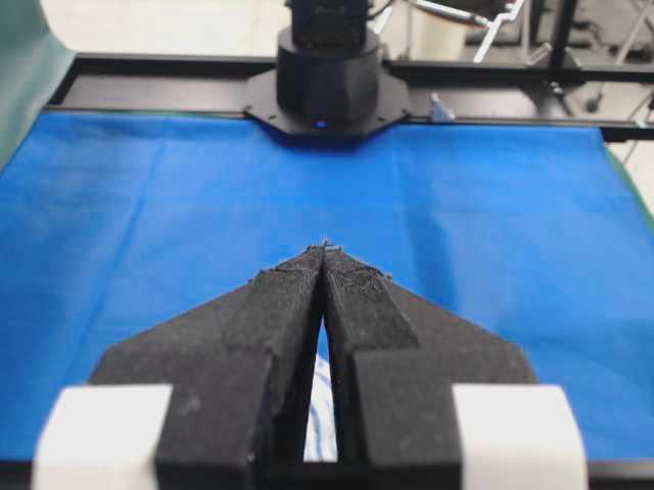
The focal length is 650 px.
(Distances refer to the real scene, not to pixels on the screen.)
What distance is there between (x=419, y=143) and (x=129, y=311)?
770 mm

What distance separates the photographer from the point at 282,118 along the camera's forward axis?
0.861 metres

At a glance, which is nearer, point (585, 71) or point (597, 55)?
point (585, 71)

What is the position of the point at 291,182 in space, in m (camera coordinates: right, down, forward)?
(-0.028, -0.068, 0.767)

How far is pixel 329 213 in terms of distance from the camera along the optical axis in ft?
2.325

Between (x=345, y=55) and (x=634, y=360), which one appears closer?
(x=634, y=360)

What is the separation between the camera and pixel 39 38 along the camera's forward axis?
0.922m

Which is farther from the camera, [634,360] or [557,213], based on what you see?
[557,213]

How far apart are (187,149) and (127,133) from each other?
98mm

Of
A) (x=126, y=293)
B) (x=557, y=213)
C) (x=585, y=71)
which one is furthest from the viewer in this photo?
(x=585, y=71)

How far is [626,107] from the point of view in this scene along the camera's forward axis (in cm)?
99.8

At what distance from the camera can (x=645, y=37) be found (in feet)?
8.817

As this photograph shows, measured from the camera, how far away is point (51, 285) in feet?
1.961

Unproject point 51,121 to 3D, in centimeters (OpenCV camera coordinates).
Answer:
(-36.7, -16.4, 90.1)

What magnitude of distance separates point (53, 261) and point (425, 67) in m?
0.667

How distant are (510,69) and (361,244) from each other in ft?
1.749

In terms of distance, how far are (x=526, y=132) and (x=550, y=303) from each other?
2.740ft

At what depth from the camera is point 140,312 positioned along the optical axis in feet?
0.426

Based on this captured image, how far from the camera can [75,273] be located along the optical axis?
2.023 ft

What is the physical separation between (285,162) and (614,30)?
255.9 cm

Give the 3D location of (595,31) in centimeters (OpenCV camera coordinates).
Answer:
(121.7, -91.1, 281.4)

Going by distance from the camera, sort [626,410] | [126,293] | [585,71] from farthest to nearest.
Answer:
[585,71] > [126,293] > [626,410]

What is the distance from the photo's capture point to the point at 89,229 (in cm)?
68.4
